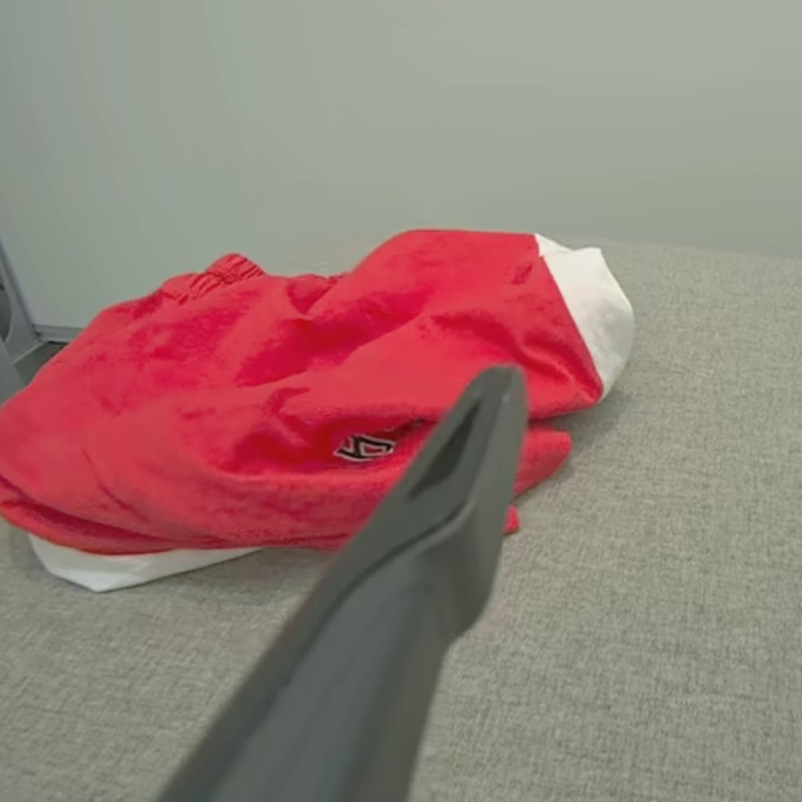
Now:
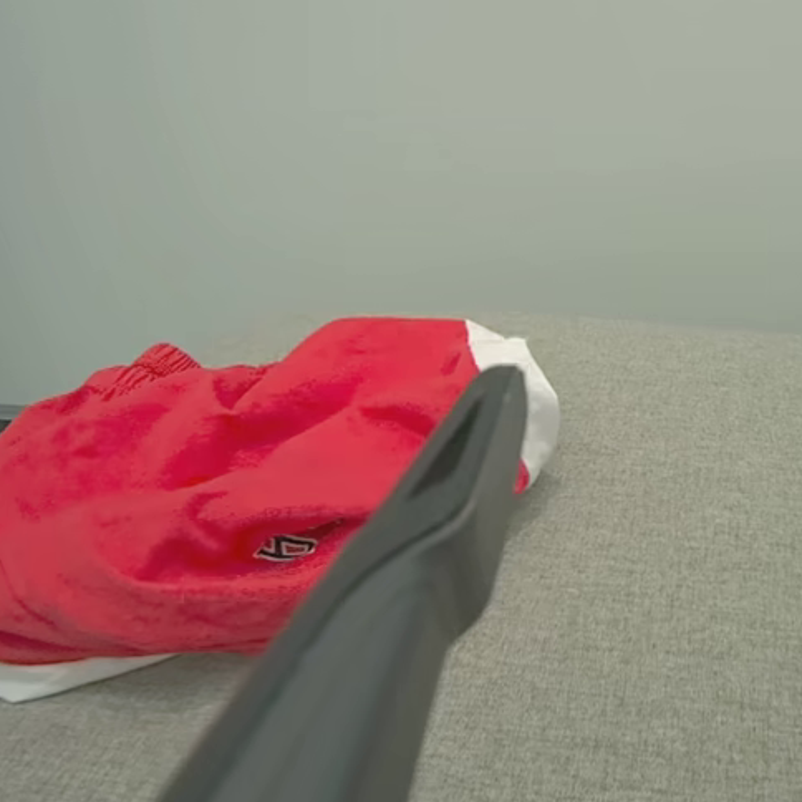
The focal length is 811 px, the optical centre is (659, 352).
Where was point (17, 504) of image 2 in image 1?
[97, 401]
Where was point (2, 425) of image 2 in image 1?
[68, 342]
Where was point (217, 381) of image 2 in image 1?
[290, 288]
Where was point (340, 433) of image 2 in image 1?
[413, 340]
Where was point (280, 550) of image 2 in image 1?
[359, 451]
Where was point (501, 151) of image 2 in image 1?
[557, 78]
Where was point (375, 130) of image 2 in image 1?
[431, 54]
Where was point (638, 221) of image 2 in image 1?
[696, 152]
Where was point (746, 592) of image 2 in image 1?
out of view
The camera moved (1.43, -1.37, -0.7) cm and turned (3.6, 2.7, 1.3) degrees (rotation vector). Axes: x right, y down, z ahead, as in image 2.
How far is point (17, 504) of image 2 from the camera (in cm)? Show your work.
In image 1: (97, 401)
Lens distortion: too large to triangulate
Depth by eye ≈ 26.8 cm
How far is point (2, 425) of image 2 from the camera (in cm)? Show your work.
In image 1: (68, 342)
Lens distortion: too large to triangulate
Depth by eye ≈ 87.1 cm
